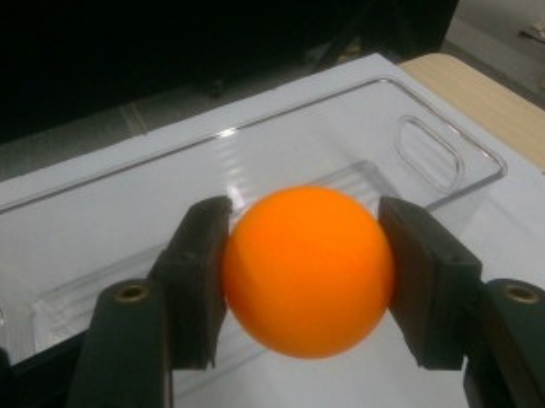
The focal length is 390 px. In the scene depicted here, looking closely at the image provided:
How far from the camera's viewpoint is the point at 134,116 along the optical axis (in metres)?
1.338

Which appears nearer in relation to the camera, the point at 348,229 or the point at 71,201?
the point at 348,229

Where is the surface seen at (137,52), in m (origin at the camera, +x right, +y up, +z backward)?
(-0.386, 0.435, -1.093)

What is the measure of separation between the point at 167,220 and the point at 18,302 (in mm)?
93

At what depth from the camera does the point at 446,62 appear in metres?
0.424

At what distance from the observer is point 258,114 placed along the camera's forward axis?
341 mm

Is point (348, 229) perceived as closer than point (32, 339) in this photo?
Yes

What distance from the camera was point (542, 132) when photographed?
0.350m

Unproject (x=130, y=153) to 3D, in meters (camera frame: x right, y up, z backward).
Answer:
(-0.115, 0.041, -0.311)

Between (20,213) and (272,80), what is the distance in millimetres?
1409

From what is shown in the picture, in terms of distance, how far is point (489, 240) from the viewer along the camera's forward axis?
254 millimetres

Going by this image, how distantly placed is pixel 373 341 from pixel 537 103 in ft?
5.163

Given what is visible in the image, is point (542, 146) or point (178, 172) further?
point (542, 146)

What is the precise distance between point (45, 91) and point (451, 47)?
159.4cm

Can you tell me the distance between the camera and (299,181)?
285mm

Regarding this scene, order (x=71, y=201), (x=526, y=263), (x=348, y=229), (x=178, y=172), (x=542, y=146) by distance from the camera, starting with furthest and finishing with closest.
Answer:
(x=542, y=146) > (x=526, y=263) > (x=178, y=172) > (x=71, y=201) > (x=348, y=229)

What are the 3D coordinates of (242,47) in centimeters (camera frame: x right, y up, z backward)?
(-10.1, 52.6, -128.3)

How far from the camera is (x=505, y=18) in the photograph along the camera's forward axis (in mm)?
1807

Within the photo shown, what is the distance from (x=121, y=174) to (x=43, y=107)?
3.504 feet

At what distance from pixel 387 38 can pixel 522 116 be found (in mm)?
1073

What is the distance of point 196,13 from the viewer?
1087mm

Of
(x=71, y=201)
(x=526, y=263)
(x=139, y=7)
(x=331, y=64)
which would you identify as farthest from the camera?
(x=331, y=64)

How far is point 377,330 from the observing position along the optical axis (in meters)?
0.217
